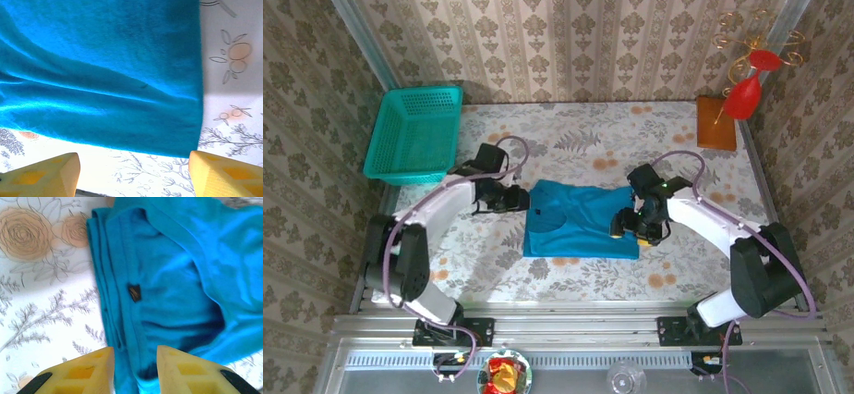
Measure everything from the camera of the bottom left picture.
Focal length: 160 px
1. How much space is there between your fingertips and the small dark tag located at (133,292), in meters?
approx 0.073 m
